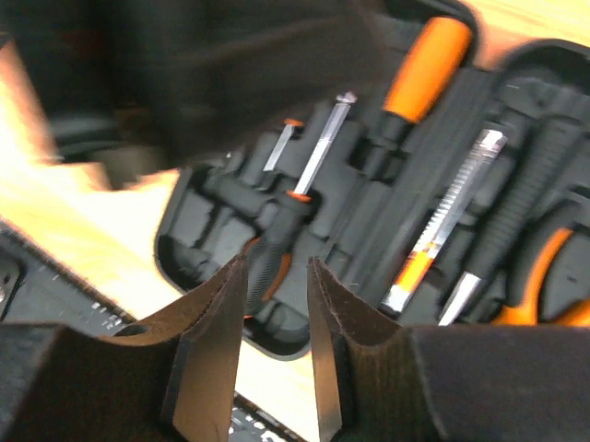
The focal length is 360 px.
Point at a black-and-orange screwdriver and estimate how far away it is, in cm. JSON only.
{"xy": [437, 52], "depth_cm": 21.4}
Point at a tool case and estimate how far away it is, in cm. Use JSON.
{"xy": [222, 204], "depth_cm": 27.0}
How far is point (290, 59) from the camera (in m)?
0.091
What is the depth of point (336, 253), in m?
0.244
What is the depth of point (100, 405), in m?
0.045
